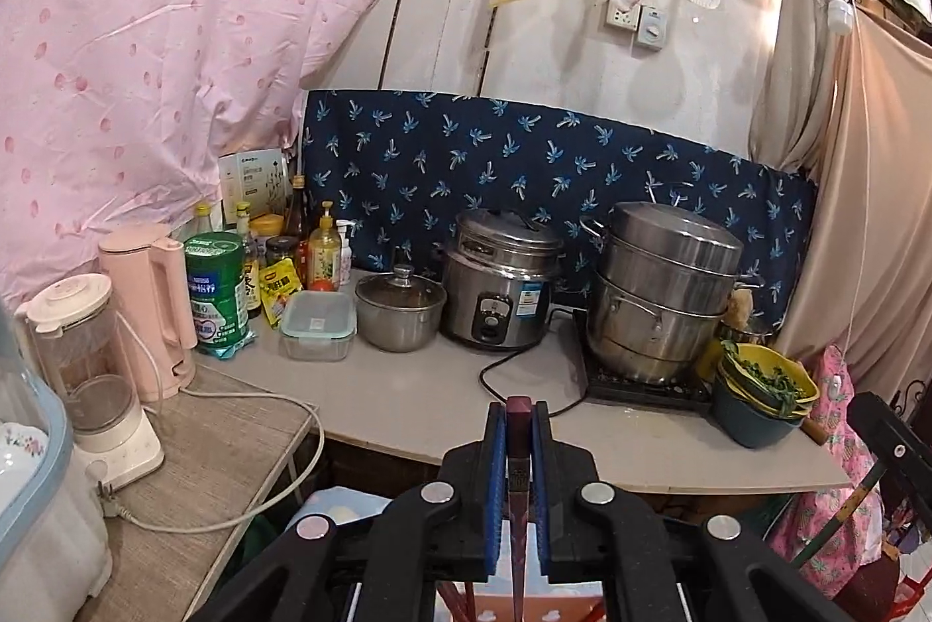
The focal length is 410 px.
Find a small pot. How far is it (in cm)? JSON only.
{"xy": [401, 306], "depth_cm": 75.6}
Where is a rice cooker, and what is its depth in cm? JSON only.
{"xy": [503, 258], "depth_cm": 78.6}
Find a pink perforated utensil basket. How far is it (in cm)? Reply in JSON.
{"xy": [540, 608], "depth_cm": 28.8}
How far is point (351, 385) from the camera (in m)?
0.664
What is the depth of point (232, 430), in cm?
45.1
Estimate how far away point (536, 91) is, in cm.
100.0
